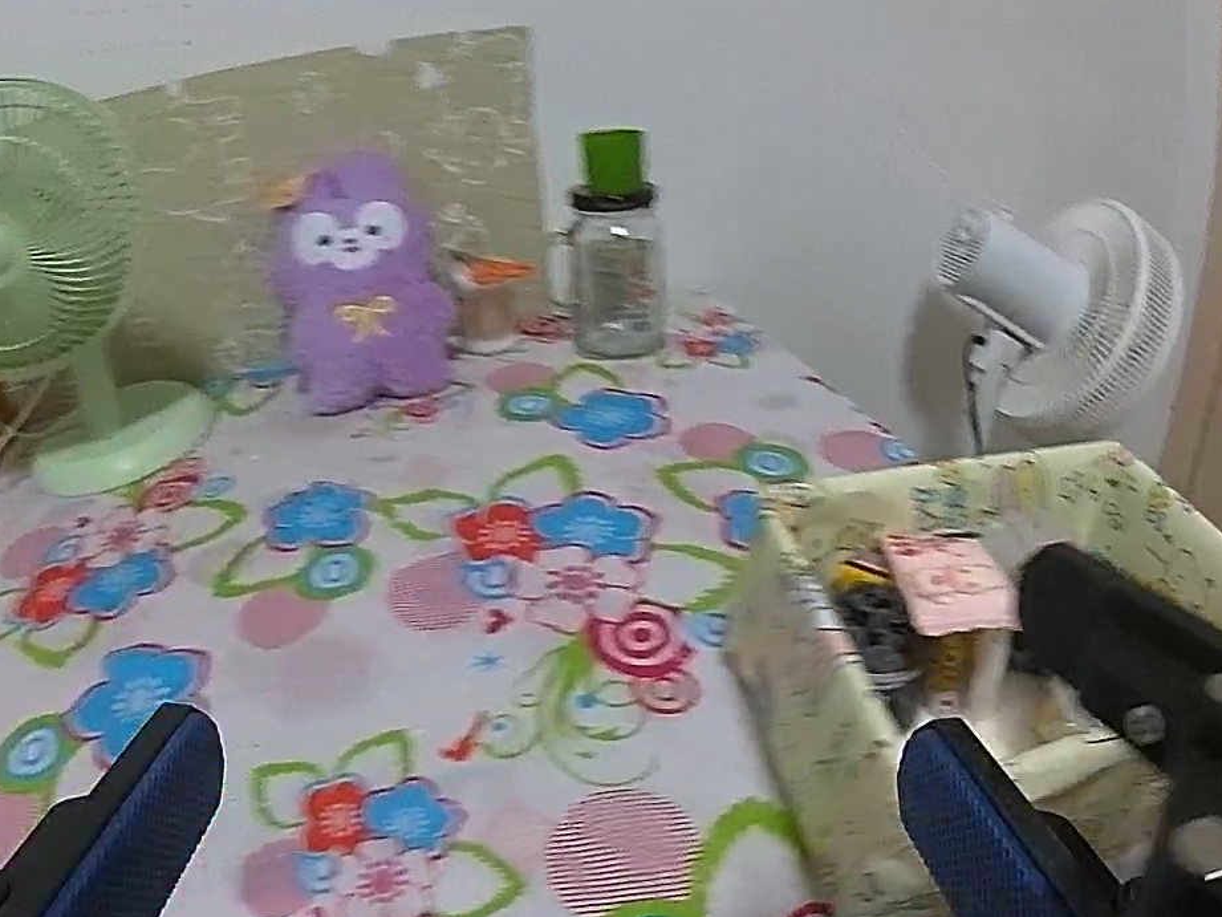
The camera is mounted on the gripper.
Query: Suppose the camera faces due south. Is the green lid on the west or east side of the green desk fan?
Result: west
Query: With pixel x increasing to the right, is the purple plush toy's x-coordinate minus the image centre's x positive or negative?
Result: negative
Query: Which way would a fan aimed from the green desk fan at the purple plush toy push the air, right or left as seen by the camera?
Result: right
